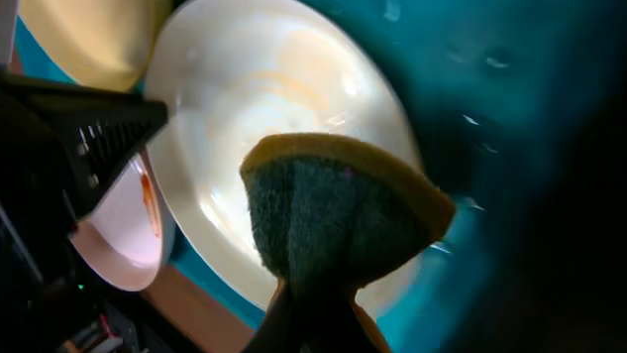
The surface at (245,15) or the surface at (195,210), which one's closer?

The surface at (245,15), I think.

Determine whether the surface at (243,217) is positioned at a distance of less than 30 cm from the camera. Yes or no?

yes

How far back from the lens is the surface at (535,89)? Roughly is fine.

Its depth is about 11 cm.

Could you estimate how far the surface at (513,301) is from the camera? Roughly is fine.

Approximately 14 cm.

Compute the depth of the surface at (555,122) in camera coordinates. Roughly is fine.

Around 11 cm.

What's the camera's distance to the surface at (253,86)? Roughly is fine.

The surface at (253,86) sits about 17 cm away.

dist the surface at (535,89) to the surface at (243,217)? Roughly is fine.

It comes to 17 cm.

